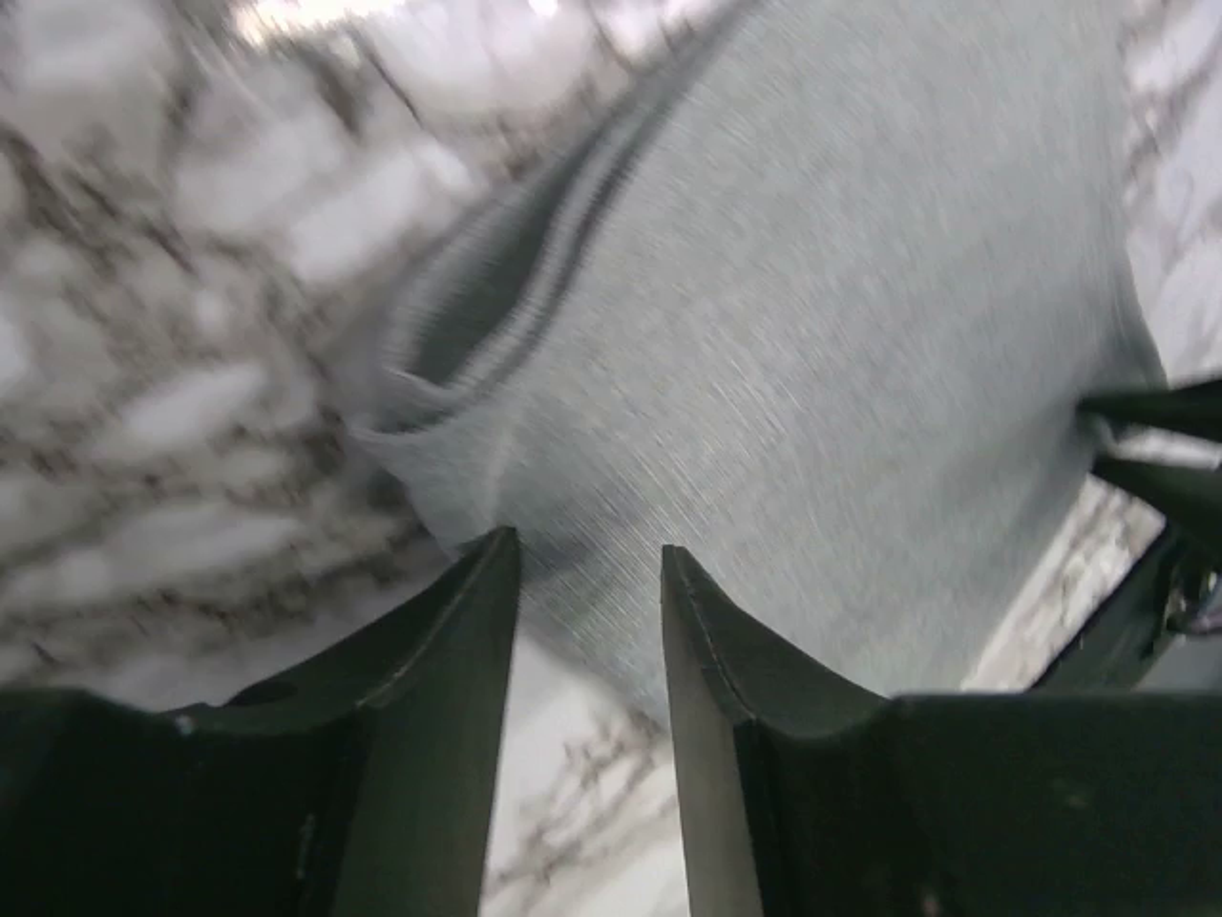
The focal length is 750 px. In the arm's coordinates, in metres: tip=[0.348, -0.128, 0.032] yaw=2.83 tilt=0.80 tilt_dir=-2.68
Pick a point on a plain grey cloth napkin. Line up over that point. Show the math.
Plain grey cloth napkin: at (787, 325)
Spot straight below the gripper: (547, 538)
Error right in the picture ≈ 0.071 m
Error up in the picture ≈ 0.038 m
Picture right, in the arm's axes = (cos(yaw), sin(yaw)) = (cos(2.83), sin(2.83)) = (-0.952, 0.307)
Picture up, in the arm's axes = (-sin(yaw), cos(yaw)) = (-0.307, -0.952)
Move = error right * picture right + error up * picture up = 0.071 * (-0.952, 0.307) + 0.038 * (-0.307, -0.952) = (-0.079, -0.014) m
Target = tip + move = (0.348, -0.128) + (-0.079, -0.014) = (0.269, -0.142) m
Distance to move = sqrt((-0.079)^2 + (-0.014)^2) = 0.080 m
Lined up already (within 0.02 m)? 0.080 >= 0.02, so no
